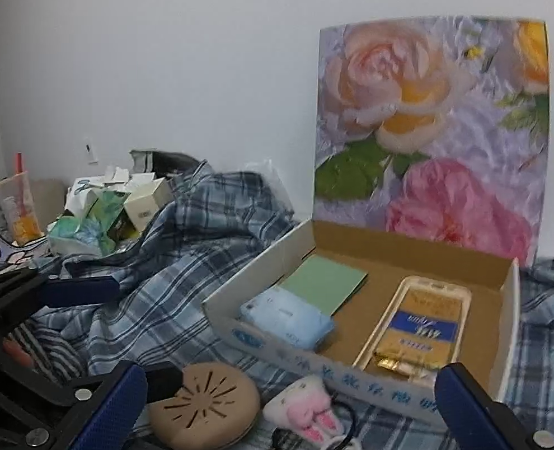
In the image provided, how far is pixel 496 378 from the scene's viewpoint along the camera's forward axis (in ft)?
0.596

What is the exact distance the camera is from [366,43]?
384mm

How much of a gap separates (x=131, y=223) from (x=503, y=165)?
20.58 inches

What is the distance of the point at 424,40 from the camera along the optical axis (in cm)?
33.6

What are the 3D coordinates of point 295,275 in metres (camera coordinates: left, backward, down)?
(-0.019, -0.353, 0.052)

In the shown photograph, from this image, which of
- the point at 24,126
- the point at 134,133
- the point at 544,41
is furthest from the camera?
the point at 24,126

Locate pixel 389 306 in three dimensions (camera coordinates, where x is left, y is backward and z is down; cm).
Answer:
(-10.0, -28.9, 7.1)

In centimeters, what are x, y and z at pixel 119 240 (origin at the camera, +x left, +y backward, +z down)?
(24.5, -49.7, 2.0)

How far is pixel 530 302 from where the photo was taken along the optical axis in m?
0.262

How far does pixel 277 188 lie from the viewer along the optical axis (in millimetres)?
572

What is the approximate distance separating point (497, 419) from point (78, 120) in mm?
1208

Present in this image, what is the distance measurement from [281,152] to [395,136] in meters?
0.216

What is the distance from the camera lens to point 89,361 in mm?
272

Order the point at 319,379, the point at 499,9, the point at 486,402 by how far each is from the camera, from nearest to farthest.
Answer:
the point at 486,402 < the point at 319,379 < the point at 499,9

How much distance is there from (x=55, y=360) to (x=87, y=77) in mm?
895

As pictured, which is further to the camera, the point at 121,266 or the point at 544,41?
the point at 121,266

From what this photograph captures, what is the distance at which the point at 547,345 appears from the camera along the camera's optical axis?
219 millimetres

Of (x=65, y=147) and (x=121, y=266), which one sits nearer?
(x=121, y=266)

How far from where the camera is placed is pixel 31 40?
41.68 inches

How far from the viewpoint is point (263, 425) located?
0.679ft

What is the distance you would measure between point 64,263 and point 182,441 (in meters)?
0.339

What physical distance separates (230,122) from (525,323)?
53.8 cm
